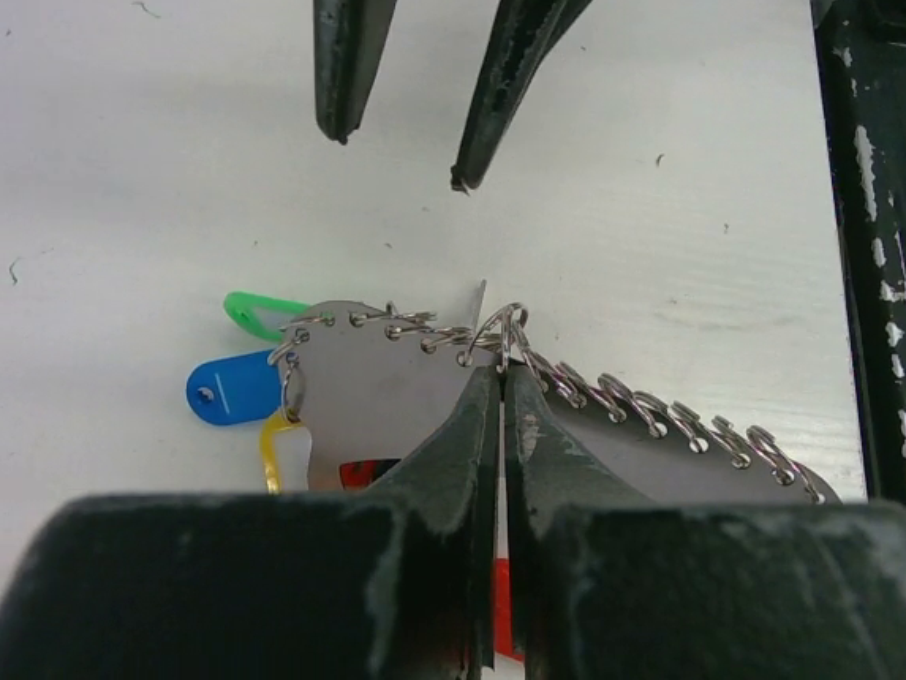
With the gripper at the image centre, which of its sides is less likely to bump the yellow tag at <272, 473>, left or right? right
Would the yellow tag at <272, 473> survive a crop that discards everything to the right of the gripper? yes
